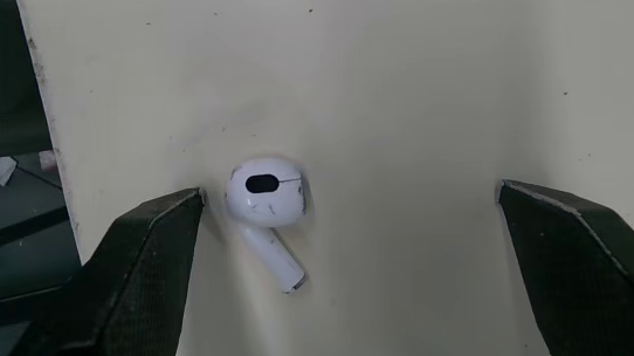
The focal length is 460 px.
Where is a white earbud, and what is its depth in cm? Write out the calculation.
Position in the image: (266, 186)
Edge pixels: (265, 158), (265, 265)
Apparent span = 265 − 158 = 107 px
True span ≈ 2.4 cm
Distance = focal length × true span ÷ apparent span = 460 × 2.4 ÷ 107 = 10.3 cm
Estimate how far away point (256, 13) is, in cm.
9.7
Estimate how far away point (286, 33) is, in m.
0.10
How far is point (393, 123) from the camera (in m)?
0.10
